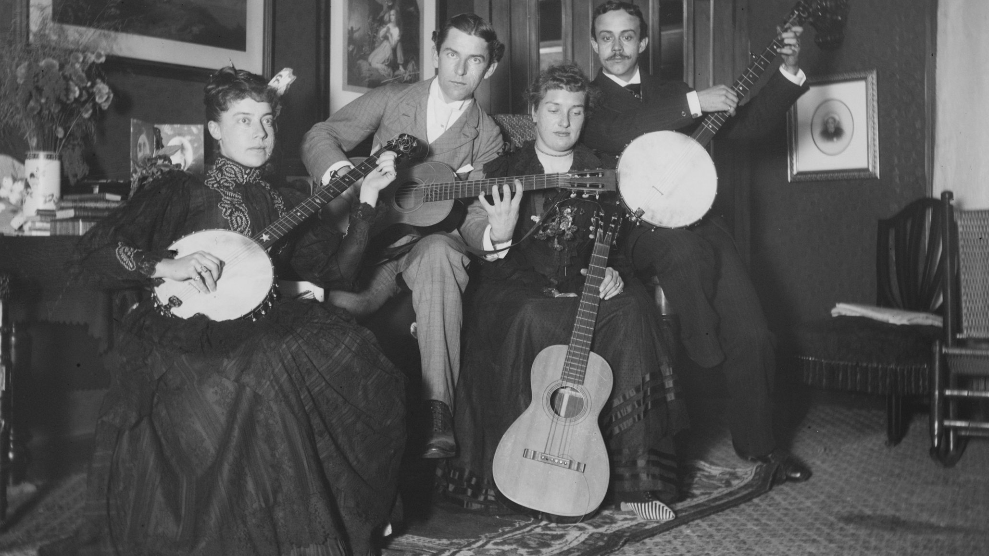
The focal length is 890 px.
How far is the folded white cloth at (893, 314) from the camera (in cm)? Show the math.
Edges: (832, 308), (942, 322)
Actual size ≈ 35.2 cm
Size in pixels = sqrt((942 - 832)^2 + (322 - 308)^2) = 111 px
Depth = focal length * actual size / size in pixels = 890 * 35.2 / 111 = 282.2 cm
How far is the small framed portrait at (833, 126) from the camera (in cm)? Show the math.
Edges: (833, 76), (833, 179)
Actual size ≈ 29.8 cm
Size in pixels = 179 - 76 = 103 px
Depth = focal length * actual size / size in pixels = 890 * 29.8 / 103 = 257.5 cm
